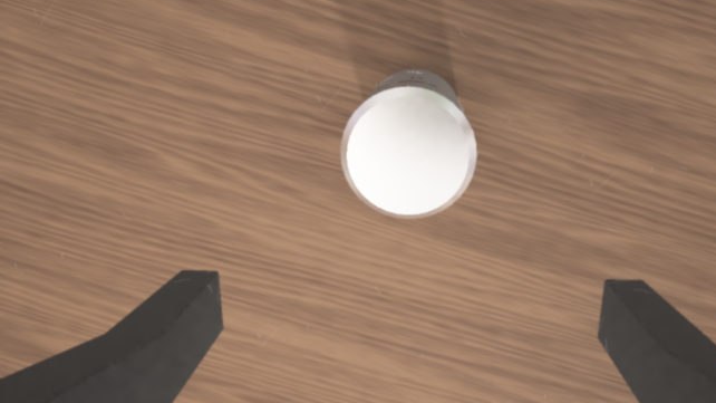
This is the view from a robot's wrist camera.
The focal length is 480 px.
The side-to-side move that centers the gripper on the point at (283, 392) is 111 mm to the left.
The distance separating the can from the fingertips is 113 mm.
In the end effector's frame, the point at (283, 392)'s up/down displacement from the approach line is 227 mm down.
